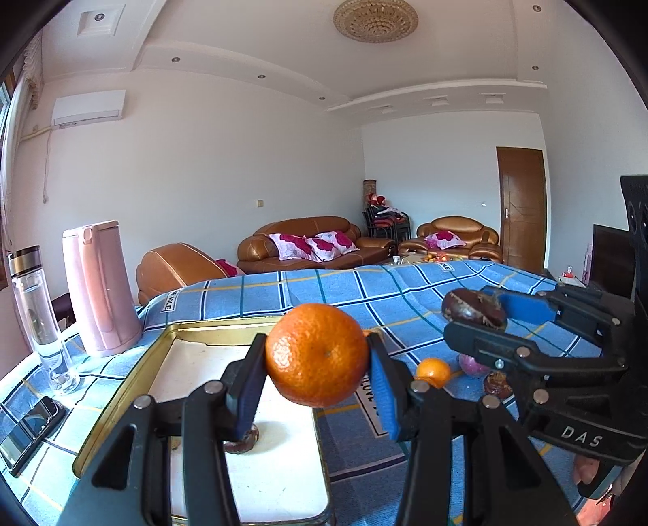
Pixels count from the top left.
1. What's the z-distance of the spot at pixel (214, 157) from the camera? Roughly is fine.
Looks like 237 centimetres.
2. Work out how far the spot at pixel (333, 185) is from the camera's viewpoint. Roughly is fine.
I'd say 388 centimetres.
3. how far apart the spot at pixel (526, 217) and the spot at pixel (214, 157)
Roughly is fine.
~463 centimetres
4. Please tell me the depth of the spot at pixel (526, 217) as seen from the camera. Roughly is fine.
290 centimetres, roughly.
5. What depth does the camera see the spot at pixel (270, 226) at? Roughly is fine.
Close to 291 centimetres.
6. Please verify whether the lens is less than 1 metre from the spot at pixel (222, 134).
no
